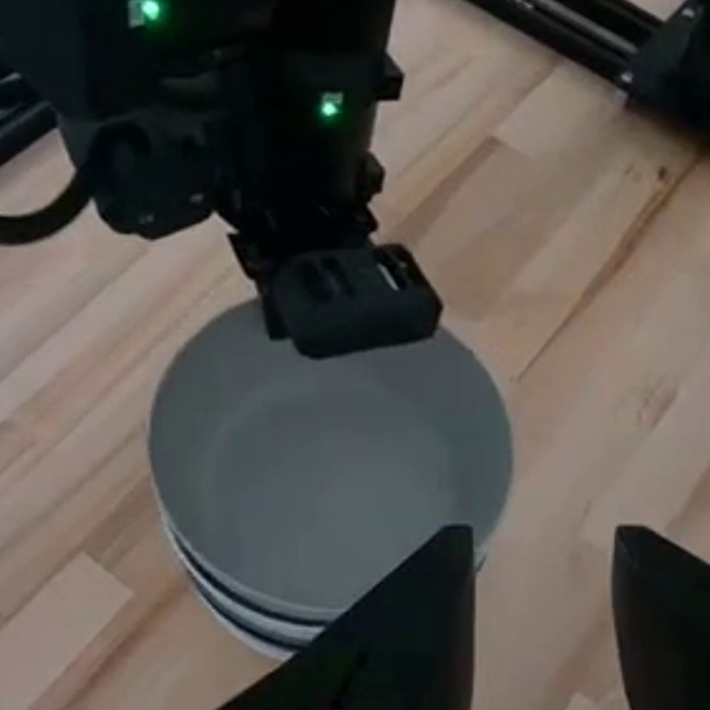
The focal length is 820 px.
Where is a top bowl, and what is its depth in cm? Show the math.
Pixel: (328, 459)
Edge pixels: (164, 523), (488, 377)
Apparent size = sqrt((488 - 164)**2 + (523 - 377)**2) = 355 px
Real size ~ 16.3 cm
Distance = focal length * real size / apparent size = 820 * 16.3 / 355 = 37.7 cm
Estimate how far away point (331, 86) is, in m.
0.284
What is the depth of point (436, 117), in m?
0.644
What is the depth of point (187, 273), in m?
0.553
